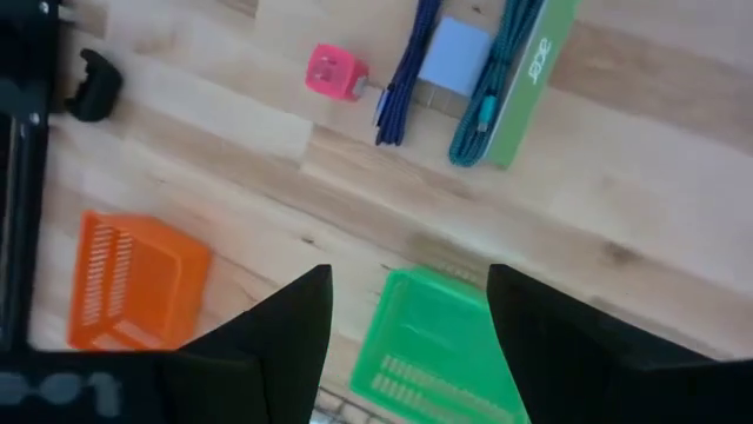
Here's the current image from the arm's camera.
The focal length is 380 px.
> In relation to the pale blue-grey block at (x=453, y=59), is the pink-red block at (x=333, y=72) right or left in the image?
left
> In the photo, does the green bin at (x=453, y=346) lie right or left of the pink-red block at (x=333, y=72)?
right
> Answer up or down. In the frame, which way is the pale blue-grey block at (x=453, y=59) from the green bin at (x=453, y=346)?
up
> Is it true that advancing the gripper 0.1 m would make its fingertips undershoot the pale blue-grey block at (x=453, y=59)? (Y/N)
Y
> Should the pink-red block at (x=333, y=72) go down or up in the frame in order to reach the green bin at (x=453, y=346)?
down
